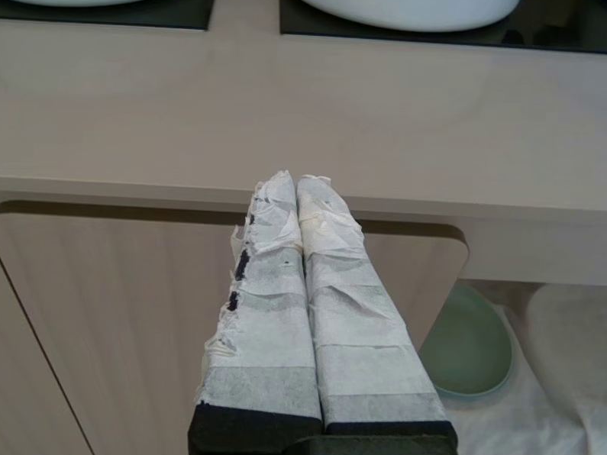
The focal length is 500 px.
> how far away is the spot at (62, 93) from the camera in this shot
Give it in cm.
roughly 44.3 cm
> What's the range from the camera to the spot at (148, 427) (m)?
roughly 0.657 m
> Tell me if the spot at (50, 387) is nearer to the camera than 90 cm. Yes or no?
yes
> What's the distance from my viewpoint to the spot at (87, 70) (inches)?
roughly 18.7 in
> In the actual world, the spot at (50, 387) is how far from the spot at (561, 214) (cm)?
roughly 56.9 cm
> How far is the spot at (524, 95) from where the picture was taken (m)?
roughly 0.520 m
